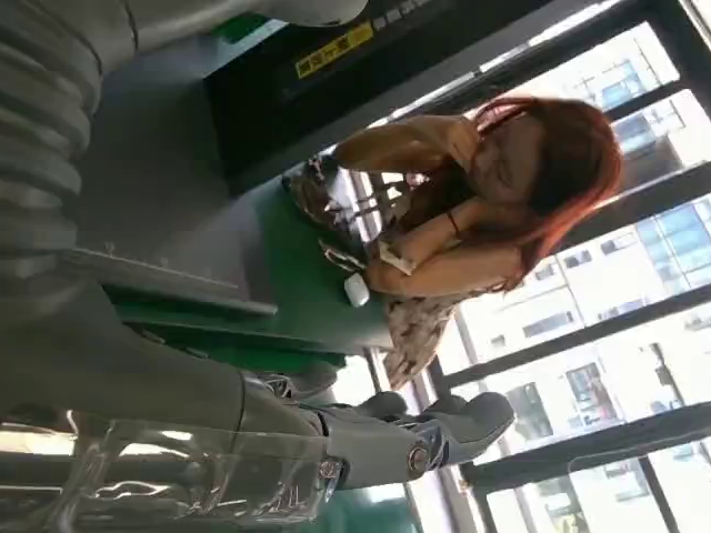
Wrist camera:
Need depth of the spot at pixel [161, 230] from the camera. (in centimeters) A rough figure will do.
43 cm
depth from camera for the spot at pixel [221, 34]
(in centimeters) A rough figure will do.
72 cm
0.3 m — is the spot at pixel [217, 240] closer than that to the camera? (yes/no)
No
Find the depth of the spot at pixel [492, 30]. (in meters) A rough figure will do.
0.42 m
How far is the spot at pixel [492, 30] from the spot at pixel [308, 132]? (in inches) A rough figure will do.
8 in
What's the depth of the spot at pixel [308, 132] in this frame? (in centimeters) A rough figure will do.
51 cm
